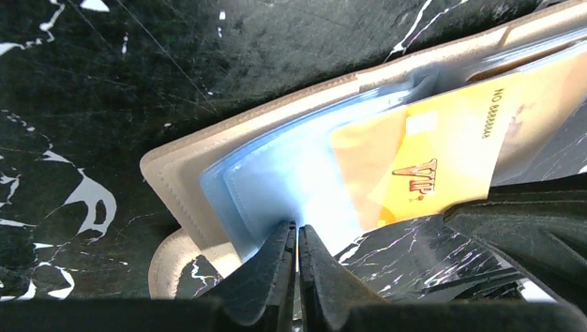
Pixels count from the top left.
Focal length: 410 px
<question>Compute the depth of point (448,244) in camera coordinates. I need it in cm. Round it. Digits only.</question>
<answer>28</answer>
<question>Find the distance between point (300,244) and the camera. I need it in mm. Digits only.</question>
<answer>127</answer>
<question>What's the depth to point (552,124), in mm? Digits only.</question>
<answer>146</answer>
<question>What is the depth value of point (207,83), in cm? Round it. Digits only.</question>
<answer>9</answer>
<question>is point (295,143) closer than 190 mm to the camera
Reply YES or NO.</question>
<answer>YES</answer>
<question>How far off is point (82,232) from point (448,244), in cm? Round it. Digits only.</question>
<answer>24</answer>
